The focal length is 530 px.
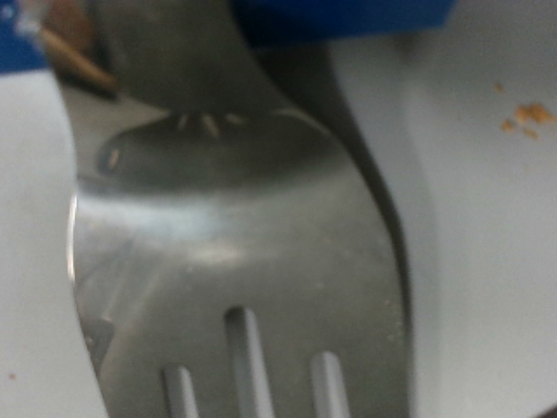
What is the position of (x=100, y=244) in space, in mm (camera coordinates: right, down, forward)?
(-26, 5, 74)

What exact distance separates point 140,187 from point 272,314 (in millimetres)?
26

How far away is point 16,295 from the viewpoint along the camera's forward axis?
0.245 feet

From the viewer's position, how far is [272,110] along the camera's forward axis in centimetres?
6.9

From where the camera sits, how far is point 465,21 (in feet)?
0.209

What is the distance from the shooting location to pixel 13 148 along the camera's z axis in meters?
0.068

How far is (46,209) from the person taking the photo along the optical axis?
0.071 meters

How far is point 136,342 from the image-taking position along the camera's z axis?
0.256 feet

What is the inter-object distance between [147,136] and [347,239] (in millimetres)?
30

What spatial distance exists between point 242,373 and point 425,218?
0.117ft

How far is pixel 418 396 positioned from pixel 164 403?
1.51 inches

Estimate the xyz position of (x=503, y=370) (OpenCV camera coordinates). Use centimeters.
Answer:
(3.2, 2.4, 8.0)

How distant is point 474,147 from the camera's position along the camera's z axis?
6.8 centimetres

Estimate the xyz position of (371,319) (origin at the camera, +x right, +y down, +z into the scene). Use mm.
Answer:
(12, 16, 77)

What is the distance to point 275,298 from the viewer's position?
0.249 ft

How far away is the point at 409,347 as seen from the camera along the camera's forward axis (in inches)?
3.09

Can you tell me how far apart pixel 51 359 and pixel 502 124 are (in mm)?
70

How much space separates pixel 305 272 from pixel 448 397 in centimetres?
3.0
